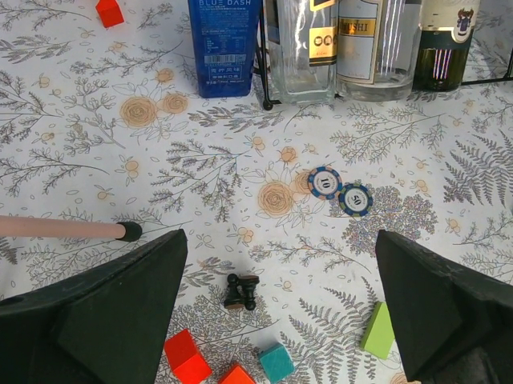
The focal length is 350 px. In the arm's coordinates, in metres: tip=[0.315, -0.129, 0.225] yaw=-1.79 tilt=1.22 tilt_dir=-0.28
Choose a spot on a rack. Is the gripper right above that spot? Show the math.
Rack: at (263, 48)
Where the gripper would land: (248, 283)
Offset right in the picture ≈ 0.003 m
Offset up in the picture ≈ 0.236 m
Picture right, in the arm's axes = (cos(yaw), sin(yaw)) = (cos(-1.79), sin(-1.79)) = (-0.217, -0.976)
Picture up, in the arm's axes = (-sin(yaw), cos(yaw)) = (0.976, -0.217)
Move = offset right × picture right + offset up × picture up = 0.003 × (-0.217, -0.976) + 0.236 × (0.976, -0.217) = (0.230, -0.054) m
New position = tip + move = (0.315, -0.129) + (0.230, -0.054) = (0.545, -0.183) m
Distance to move = √(0.230² + (-0.054)²) = 0.236 m
Lined up (within 0.02 m)? 0.236 ≥ 0.02, so no
